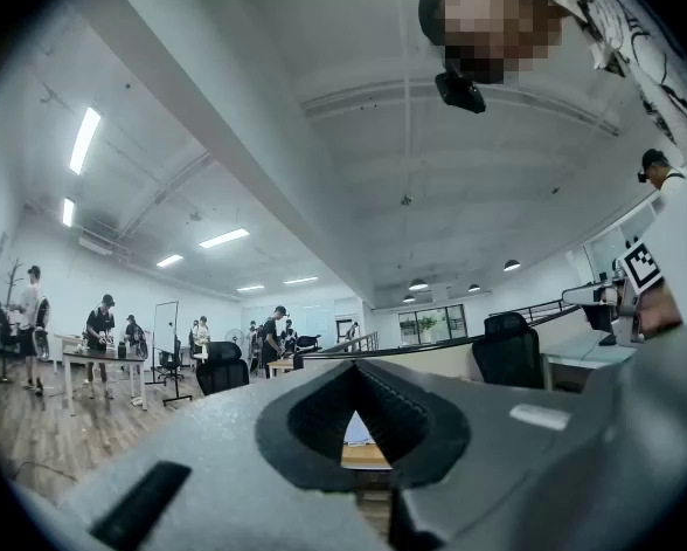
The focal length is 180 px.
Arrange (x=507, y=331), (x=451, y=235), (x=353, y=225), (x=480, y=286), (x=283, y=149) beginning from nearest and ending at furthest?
1. (x=507, y=331)
2. (x=283, y=149)
3. (x=353, y=225)
4. (x=451, y=235)
5. (x=480, y=286)

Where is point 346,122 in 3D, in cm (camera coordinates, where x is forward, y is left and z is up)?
(185.2, -2.2, 197.6)

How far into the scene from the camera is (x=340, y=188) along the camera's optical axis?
113.17 inches

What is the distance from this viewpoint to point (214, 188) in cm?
254.2

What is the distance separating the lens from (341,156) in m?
2.353

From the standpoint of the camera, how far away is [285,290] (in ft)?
20.805

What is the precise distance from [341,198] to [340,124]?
1.206 m

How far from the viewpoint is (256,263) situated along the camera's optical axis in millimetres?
5342

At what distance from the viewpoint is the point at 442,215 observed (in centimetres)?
372.5

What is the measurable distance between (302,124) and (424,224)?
11.636 feet

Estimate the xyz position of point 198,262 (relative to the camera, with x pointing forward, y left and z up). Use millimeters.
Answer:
(4700, 4590, 399)

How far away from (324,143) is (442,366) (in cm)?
290.1

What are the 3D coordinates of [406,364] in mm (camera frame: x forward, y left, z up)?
(1182, -459, -660)

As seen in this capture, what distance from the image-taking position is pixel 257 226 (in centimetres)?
373.9

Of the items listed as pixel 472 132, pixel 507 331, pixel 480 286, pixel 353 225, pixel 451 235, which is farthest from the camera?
pixel 480 286

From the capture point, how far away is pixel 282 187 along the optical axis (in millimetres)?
1161

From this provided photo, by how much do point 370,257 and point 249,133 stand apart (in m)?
4.963

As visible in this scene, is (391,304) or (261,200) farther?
(391,304)

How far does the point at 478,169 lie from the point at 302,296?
6095 millimetres

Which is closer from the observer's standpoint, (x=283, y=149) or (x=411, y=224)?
(x=283, y=149)

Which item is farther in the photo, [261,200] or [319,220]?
[319,220]

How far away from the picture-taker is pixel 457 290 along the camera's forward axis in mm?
6203

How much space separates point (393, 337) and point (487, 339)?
18.521 ft
